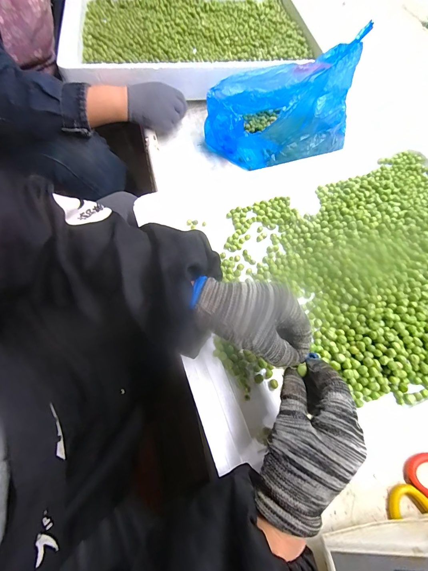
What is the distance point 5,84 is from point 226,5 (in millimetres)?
588

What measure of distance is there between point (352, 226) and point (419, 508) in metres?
0.35

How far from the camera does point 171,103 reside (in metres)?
0.54

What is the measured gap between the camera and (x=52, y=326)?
1.347ft

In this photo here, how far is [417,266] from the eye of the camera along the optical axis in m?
0.39

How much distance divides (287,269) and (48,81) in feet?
1.73

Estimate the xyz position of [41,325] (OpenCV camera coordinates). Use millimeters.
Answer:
(-250, 58, 403)

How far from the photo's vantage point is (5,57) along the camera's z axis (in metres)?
0.47

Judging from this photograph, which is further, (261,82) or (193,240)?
(261,82)

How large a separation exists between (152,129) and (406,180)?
1.583 feet

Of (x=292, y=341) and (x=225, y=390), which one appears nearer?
(x=292, y=341)

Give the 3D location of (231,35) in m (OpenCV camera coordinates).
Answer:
(0.042, -0.593, 0.658)

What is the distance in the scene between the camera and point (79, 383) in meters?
0.44

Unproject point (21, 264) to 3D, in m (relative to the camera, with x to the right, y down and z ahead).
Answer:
(-0.166, -0.018, 0.239)

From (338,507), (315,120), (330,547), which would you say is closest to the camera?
(330,547)

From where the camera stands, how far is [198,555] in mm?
202

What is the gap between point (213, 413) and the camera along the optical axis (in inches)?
11.81

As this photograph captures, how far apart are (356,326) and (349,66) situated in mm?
416

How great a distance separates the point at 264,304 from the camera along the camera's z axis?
0.24m

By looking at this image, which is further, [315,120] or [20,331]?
[315,120]

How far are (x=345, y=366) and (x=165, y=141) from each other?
53.5 cm

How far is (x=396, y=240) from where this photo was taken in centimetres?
41.6

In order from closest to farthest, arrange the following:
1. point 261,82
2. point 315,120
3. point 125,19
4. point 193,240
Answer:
point 193,240, point 315,120, point 261,82, point 125,19
